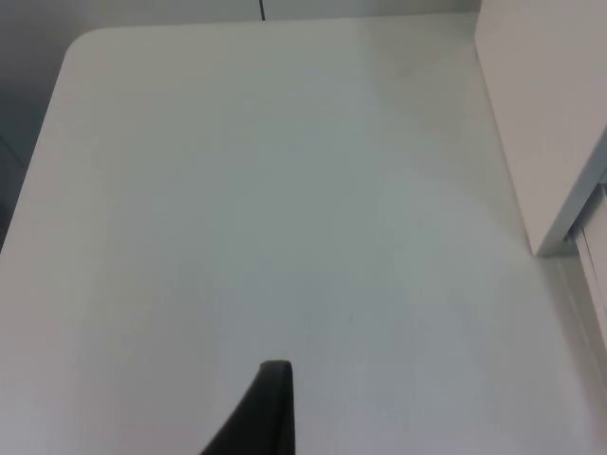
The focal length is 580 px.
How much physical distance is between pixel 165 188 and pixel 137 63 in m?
0.174

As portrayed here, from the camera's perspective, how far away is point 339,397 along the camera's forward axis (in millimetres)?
421

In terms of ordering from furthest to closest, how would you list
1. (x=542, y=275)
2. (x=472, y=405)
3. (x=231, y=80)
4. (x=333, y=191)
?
1. (x=231, y=80)
2. (x=333, y=191)
3. (x=542, y=275)
4. (x=472, y=405)

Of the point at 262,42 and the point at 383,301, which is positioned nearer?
the point at 383,301

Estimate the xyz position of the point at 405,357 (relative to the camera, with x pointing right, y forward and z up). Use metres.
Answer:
(0.073, 0.434, -0.089)

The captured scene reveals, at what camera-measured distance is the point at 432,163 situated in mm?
527

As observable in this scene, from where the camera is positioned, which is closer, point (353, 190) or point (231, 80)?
point (353, 190)

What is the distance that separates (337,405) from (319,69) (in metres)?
0.343

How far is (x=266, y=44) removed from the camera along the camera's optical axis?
0.623 meters

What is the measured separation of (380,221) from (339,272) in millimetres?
61

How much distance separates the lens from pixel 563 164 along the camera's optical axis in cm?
39.7

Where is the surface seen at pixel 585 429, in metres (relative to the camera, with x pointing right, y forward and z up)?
(0.190, 0.401, -0.131)

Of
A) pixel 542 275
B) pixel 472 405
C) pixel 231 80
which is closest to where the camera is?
pixel 472 405

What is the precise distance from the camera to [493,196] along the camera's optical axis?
504 millimetres

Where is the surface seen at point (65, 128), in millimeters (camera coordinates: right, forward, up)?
(-237, 577, 108)

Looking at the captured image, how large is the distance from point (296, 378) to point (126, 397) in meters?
0.125

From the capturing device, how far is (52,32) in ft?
2.166

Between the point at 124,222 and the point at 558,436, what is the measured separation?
0.381 metres

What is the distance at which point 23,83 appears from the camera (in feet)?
2.379

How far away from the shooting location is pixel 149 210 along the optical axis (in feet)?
1.699

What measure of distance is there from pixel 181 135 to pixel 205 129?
0.023 m

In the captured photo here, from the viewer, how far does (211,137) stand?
55.9 centimetres
